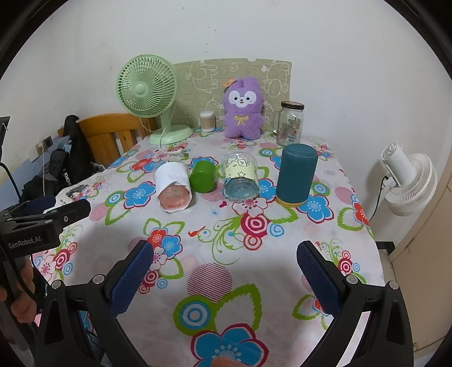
Operator: When the small green cup at [203, 176] is moved to the teal cup at [295, 175], does it go right or left in the photo?
Robot: right
Operator: To end up at the white paper-wrapped cup at [173, 186], should the teal cup at [295, 175] be nudged left or right?
Robot: left
Operator: Is the small green cup at [203, 176] narrow enough to fit between gripper fingers opened all the way to 8 centimetres? Reply YES or NO.
Robot: YES
